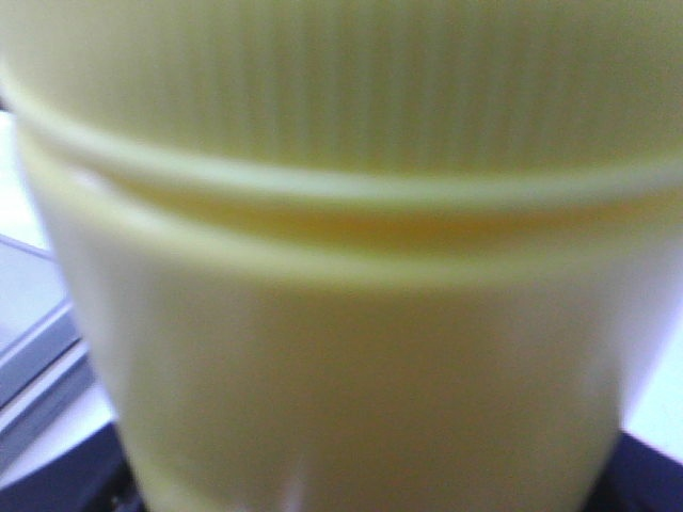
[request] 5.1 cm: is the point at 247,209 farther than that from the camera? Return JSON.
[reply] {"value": true}
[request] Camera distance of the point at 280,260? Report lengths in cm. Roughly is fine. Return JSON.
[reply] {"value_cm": 9}
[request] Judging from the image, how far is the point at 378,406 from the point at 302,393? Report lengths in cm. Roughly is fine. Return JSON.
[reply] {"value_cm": 1}
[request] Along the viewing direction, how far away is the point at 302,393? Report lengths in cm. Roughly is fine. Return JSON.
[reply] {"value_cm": 7}
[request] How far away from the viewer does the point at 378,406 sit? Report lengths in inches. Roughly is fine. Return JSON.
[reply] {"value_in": 3}
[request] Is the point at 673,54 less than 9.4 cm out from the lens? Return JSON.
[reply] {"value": false}
